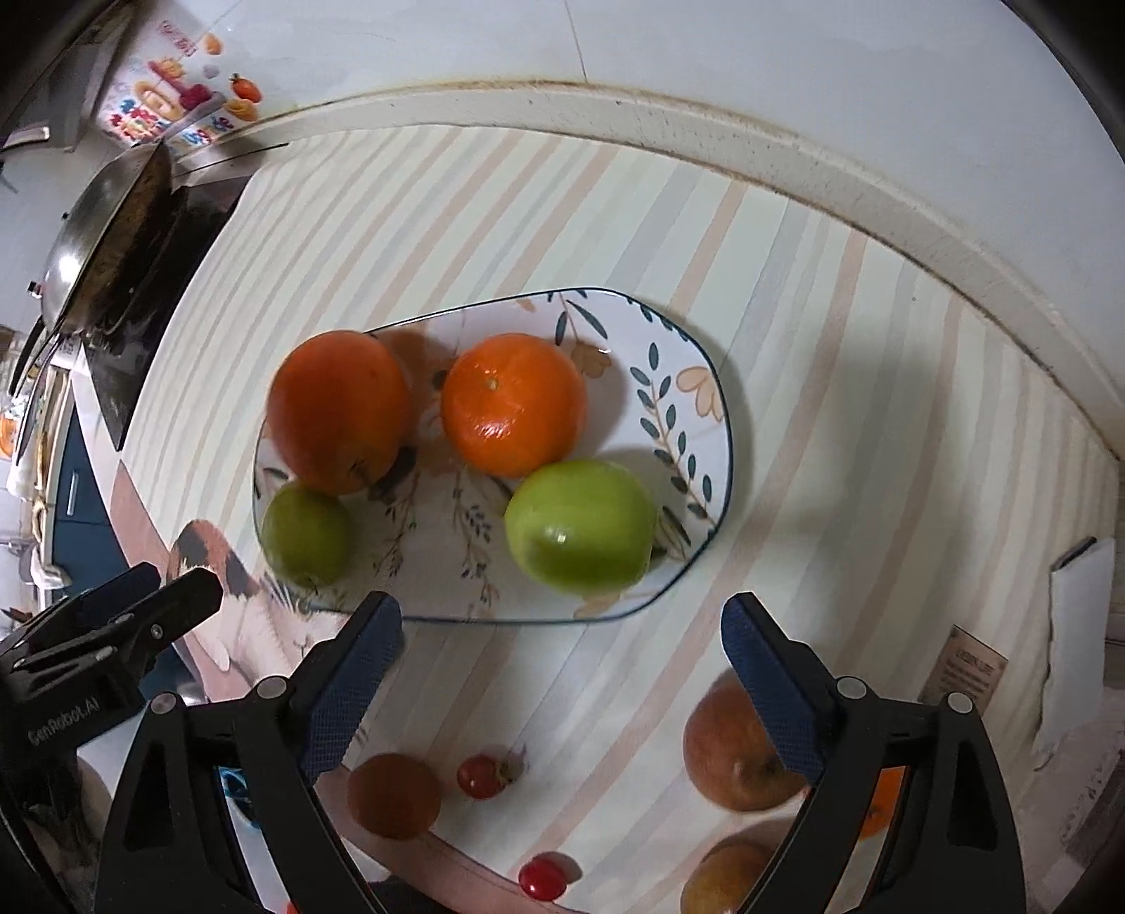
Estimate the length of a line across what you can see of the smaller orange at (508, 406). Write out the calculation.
Actual size ~ 6.3 cm
Opposite edges: (445, 435), (580, 374)
Size in the image = sqrt((580 - 445)**2 + (435 - 374)**2) = 148 px
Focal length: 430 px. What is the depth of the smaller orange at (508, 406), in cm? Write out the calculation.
Depth = focal length * actual size / size in the image = 430 * 6.3 / 148 = 18.3 cm
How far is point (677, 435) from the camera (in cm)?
19.4
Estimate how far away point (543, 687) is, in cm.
20.4
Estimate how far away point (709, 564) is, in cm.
19.6
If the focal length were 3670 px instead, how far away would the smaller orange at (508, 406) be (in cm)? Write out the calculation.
Depth = focal length * actual size / size in the image = 3670 * 6.3 / 148 = 156.2 cm
